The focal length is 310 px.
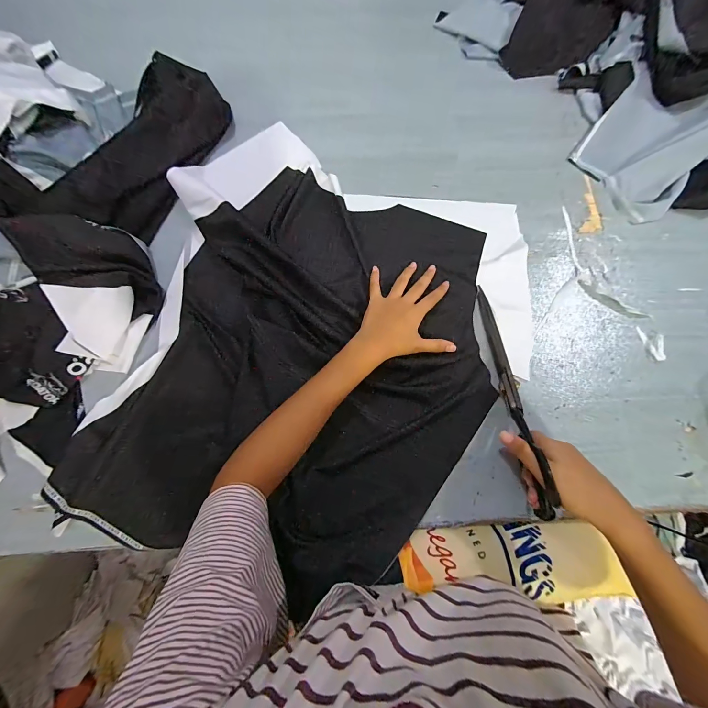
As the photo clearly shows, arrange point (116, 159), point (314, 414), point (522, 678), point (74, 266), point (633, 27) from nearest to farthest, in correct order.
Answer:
point (522, 678), point (314, 414), point (74, 266), point (116, 159), point (633, 27)

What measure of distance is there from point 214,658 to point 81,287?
42.2cm

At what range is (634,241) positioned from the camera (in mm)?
478

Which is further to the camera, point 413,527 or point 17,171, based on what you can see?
point 17,171

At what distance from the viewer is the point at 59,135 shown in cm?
45.7

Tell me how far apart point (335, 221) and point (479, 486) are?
0.42 meters

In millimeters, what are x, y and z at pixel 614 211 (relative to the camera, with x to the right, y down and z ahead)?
(413, -225, 489)

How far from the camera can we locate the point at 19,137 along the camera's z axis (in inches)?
16.81

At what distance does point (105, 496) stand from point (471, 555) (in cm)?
44.1

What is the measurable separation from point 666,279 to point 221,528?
26.53 inches

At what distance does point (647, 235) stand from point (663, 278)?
0.07 m

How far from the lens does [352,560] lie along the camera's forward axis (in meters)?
0.35

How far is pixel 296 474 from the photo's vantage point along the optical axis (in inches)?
14.63

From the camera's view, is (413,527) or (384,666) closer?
(384,666)

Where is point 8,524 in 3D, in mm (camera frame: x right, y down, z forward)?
(-408, 202, 365)

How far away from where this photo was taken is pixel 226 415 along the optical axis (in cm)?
39.8

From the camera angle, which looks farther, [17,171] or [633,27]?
[633,27]

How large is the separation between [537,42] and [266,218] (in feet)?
1.90

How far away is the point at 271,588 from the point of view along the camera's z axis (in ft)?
0.99

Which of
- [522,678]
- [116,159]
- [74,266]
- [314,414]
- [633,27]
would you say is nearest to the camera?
[522,678]

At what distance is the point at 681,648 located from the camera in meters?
0.26

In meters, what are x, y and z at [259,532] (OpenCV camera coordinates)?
(-0.093, 0.175, 0.302)

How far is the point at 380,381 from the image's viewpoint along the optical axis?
405 millimetres
